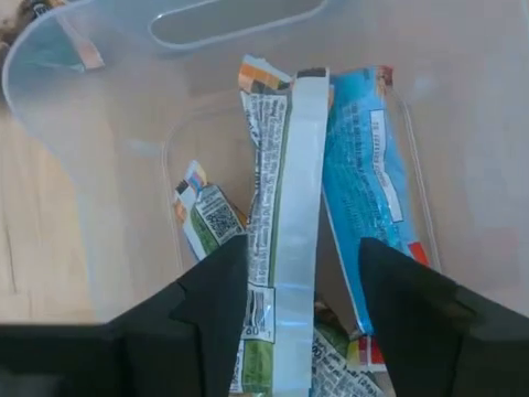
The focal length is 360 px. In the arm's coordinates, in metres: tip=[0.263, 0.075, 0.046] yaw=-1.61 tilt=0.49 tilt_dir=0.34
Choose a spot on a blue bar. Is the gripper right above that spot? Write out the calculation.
Blue bar: pixel (366, 165)
Going straight down, the gripper lands at: (319, 250)
Offset right in the picture ~ 0.019 m
Offset up in the picture ~ 0.032 m
Picture right, in the arm's axes = (cos(yaw), sin(yaw)) = (cos(-1.61), sin(-1.61)) = (-0.039, -0.999)
Picture up, in the arm's axes = (-sin(yaw), cos(yaw)) = (0.999, -0.039)
Move = offset right * picture right + offset up * picture up = 0.019 * (-0.039, -0.999) + 0.032 * (0.999, -0.039) = (0.031, -0.020) m
New position = tip + move = (0.263, 0.075) + (0.031, -0.020) = (0.294, 0.055) m
Distance to move = sqrt(0.031**2 + (-0.020)**2) = 0.037 m
Lined up (within 0.02 m)? 0.037 >= 0.02, so no
